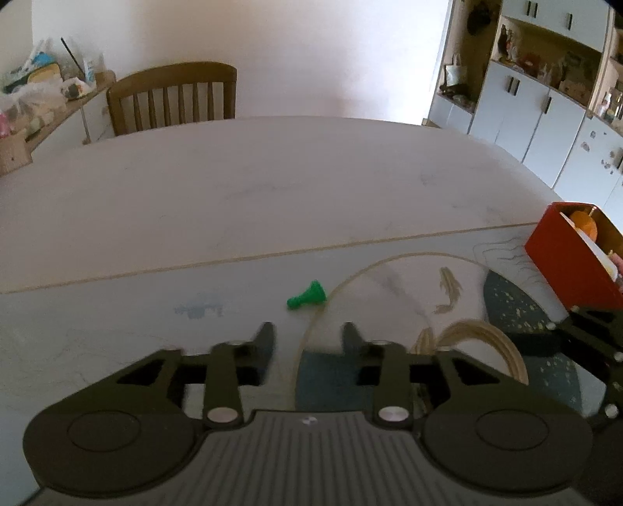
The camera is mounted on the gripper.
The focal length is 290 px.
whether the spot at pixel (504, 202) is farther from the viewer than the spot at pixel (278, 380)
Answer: yes
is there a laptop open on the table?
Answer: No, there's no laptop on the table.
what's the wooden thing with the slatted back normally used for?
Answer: It's a chair, used for sitting on.
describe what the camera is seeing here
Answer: A gripper's black jaws face a pale table with a small green pawn-like piece, a round patterned area and a red box of items, with a wooden chair and white cabinets behind.
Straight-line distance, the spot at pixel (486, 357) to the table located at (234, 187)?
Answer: about 10.5 in
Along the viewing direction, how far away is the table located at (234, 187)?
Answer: about 11.2 in
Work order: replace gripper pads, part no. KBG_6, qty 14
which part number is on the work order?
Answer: The part number is KBG_6.
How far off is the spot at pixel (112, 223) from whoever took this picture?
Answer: about 9.3 in
